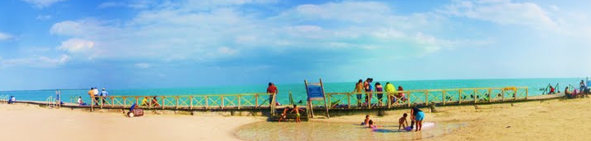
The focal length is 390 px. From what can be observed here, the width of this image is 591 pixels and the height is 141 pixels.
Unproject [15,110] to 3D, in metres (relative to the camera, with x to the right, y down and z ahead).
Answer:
(-19.47, 2.76, 26.29)

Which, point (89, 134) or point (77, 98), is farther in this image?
point (77, 98)

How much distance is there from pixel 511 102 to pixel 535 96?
7035 mm

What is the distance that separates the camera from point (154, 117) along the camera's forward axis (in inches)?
820

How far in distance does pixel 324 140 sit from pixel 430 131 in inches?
162

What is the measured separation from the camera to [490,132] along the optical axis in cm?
1325

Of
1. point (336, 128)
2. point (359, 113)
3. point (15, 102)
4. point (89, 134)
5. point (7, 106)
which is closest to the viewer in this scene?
point (89, 134)

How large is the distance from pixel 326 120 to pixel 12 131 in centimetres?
1336

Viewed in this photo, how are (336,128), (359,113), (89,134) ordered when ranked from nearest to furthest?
(89,134) → (336,128) → (359,113)

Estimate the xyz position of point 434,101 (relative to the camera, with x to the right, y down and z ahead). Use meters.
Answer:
(8.17, 1.83, 23.51)

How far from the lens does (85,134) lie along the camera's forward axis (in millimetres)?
13360

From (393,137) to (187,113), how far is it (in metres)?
13.8

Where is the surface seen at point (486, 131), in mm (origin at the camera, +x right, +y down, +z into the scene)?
(6460, 2077, 13533)

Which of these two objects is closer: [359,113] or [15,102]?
[359,113]

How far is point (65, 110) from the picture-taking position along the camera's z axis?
26.4 m

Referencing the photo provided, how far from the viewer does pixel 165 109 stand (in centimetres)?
2349

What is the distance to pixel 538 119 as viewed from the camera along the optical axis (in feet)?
51.2

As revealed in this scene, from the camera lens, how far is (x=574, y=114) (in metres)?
16.3

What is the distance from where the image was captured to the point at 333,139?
1336cm

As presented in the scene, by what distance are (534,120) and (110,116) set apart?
19989 millimetres

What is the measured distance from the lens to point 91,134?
13460mm

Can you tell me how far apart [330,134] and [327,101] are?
9.52 m
